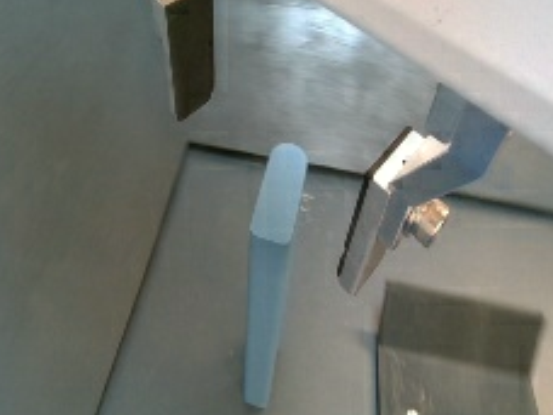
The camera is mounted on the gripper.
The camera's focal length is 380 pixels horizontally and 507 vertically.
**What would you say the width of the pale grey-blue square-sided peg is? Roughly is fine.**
roughly 18 mm

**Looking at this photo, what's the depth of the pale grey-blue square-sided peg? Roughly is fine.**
roughly 176 mm

